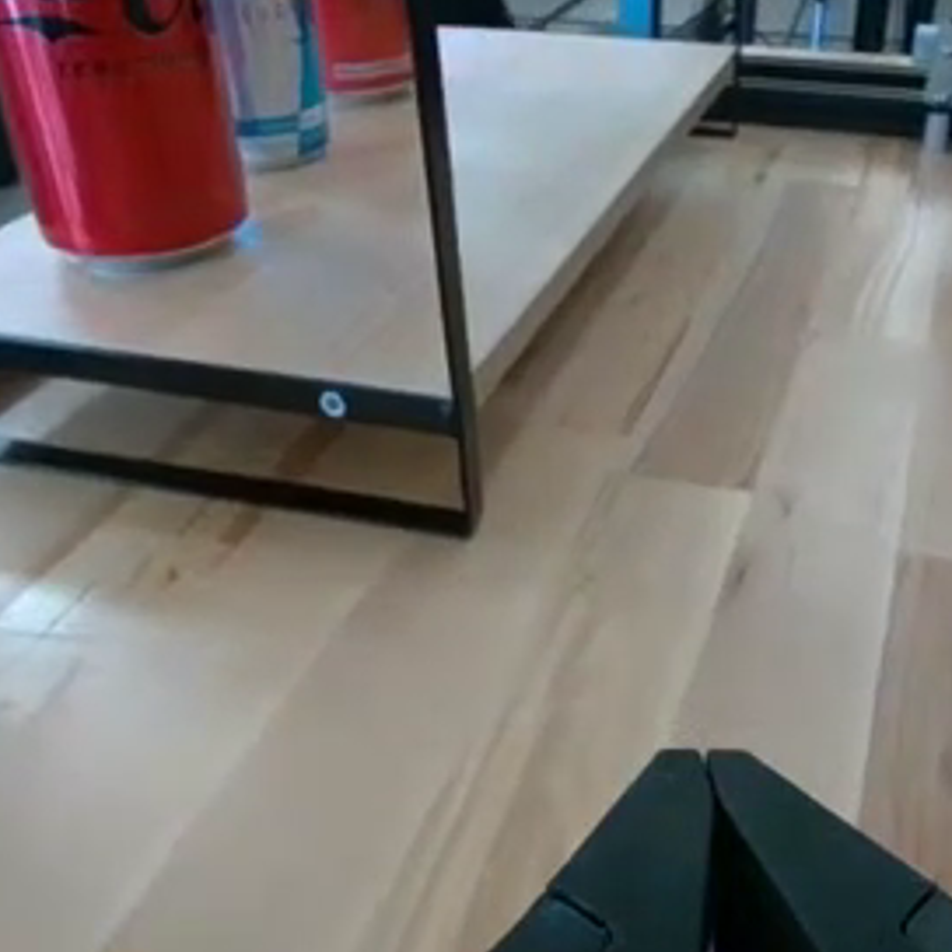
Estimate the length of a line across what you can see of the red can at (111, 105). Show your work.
Real size ≈ 6.1 cm
Edge pixels: (13, 126), (219, 83)
Size in the image = √((219 − 13)² + (126 − 83)²) = 210 px
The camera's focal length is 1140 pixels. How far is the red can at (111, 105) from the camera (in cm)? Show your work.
Depth = focal length × real size / size in the image = 1140 × 6.1 / 210 = 33.1 cm
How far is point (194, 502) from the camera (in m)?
0.338
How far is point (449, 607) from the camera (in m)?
0.298
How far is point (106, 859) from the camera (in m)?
0.232
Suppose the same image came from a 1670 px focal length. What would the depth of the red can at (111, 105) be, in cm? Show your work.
Depth = focal length × real size / size in the image = 1670 × 6.1 / 210 = 48.5 cm
